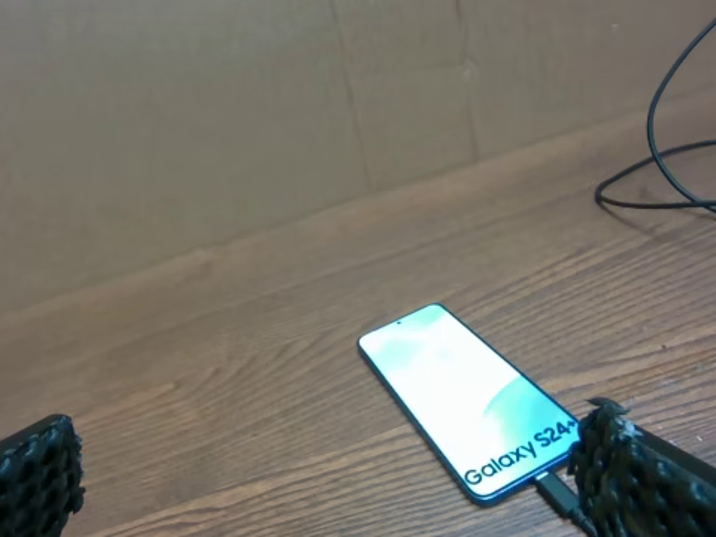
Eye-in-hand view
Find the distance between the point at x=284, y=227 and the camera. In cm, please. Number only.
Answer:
61.3
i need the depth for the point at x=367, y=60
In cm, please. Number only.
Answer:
57.5
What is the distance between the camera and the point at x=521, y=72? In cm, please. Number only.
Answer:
62.8
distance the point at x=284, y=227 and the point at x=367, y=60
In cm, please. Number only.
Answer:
22.4
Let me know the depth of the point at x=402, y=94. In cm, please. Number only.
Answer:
60.1
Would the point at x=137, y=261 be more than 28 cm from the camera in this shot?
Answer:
Yes
